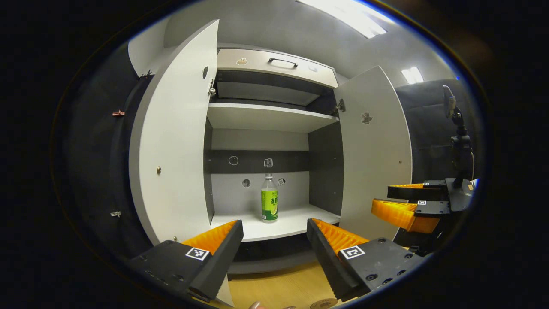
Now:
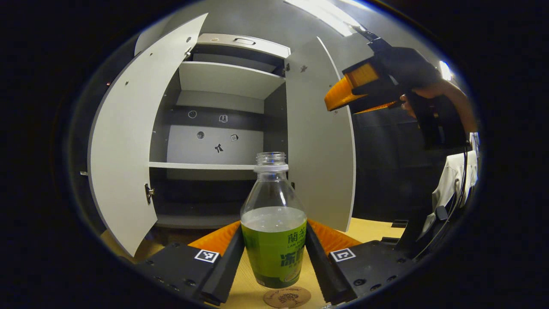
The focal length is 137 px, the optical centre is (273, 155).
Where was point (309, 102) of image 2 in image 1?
[372, 170]
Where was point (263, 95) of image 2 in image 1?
[307, 129]
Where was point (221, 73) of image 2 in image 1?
[263, 116]
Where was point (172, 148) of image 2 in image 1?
[218, 200]
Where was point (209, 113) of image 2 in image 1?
[252, 157]
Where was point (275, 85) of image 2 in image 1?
[325, 123]
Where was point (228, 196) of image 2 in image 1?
hidden
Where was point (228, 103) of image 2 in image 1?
[271, 143]
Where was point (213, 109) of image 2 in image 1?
[255, 152]
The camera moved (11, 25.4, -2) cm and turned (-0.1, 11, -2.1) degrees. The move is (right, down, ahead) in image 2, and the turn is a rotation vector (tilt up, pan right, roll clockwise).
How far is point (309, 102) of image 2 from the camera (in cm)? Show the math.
In image 1: (372, 170)
Lens distortion: too large to triangulate
Depth ≈ 40.7 cm
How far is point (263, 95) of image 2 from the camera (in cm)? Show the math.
In image 1: (307, 129)
Lens distortion: too large to triangulate
Depth ≈ 72.7 cm
